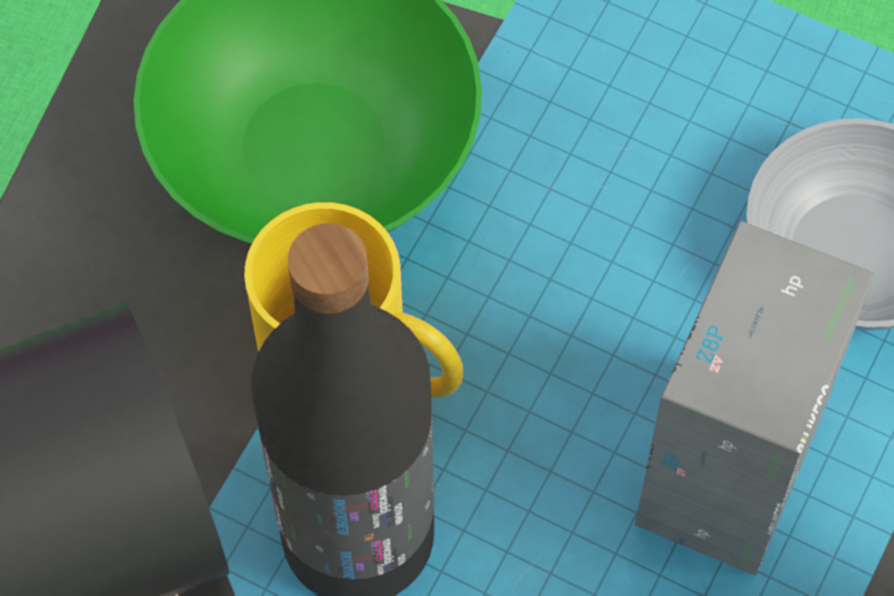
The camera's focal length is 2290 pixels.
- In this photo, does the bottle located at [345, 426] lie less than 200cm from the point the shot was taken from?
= yes
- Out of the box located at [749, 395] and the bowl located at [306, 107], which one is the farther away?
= bowl
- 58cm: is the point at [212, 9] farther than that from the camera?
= yes
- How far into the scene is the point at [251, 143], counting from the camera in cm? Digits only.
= 123
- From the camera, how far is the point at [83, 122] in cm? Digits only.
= 124
